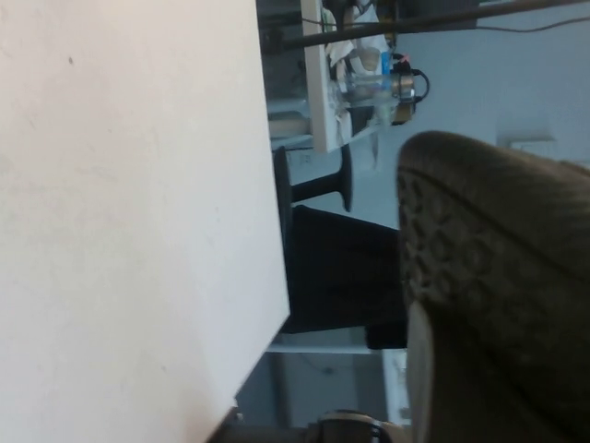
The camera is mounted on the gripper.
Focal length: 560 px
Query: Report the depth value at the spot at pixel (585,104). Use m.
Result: 2.724 m
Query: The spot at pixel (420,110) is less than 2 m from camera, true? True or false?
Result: false
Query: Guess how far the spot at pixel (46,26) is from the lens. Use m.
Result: 0.329 m
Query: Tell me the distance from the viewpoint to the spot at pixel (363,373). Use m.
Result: 3.079 m
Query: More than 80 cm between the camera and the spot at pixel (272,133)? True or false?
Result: true
